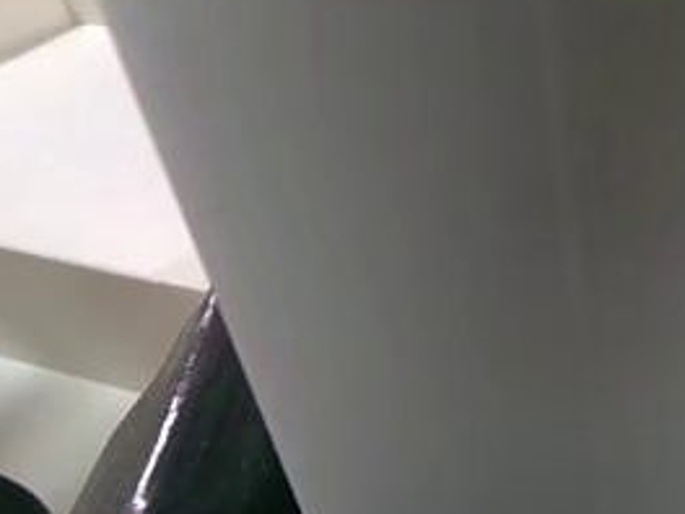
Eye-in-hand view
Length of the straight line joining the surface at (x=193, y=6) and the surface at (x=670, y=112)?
2.5 cm
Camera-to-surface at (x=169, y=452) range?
6.6 cm
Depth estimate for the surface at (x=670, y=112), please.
4.9 cm
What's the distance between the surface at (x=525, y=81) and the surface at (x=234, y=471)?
2.9 cm
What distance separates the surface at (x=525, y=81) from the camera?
5.0 cm
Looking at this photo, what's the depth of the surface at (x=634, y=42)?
4.8 cm
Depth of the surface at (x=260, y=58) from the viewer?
5.5 cm
